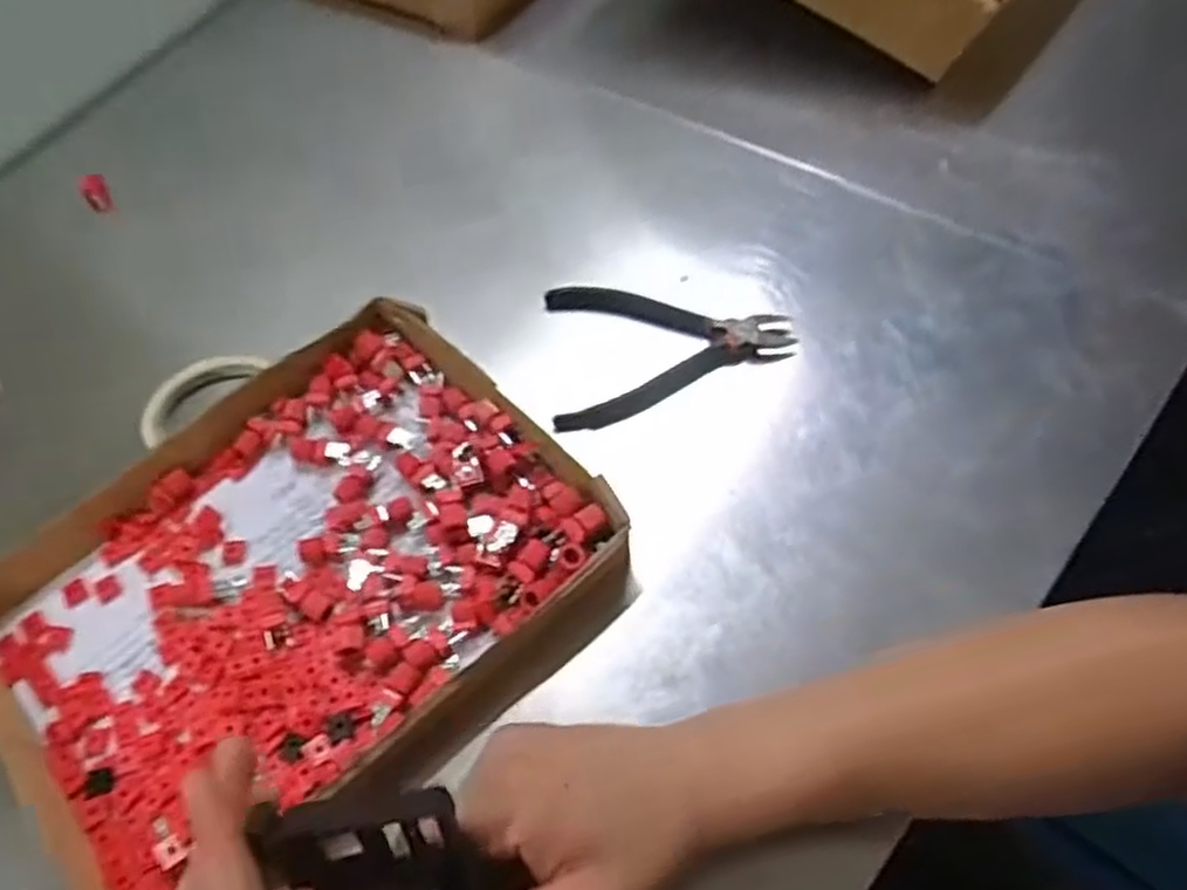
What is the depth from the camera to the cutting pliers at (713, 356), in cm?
51.4
